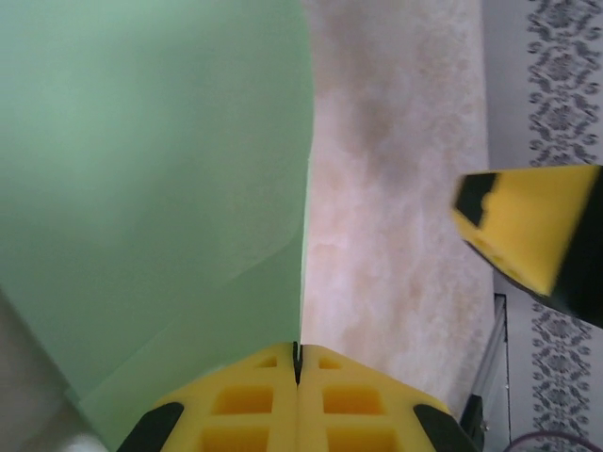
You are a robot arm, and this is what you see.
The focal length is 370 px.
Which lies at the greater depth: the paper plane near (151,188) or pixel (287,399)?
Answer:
the paper plane near (151,188)
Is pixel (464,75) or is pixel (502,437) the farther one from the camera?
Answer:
pixel (502,437)
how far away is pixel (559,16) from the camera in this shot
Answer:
431 millimetres
